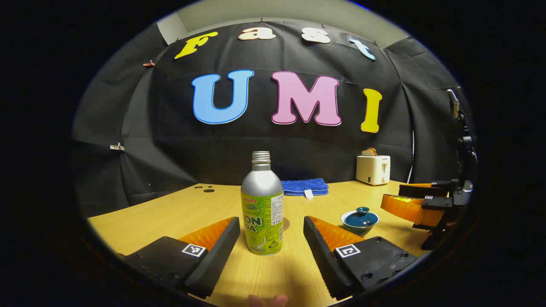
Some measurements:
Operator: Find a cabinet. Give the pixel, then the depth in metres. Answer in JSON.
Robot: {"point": null, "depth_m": null}
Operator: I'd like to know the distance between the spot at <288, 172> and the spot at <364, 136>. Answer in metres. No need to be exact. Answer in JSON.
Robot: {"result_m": 0.49}
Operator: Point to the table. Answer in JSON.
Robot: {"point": [170, 213]}
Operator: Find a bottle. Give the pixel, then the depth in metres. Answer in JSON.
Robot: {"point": [262, 205], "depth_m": 0.16}
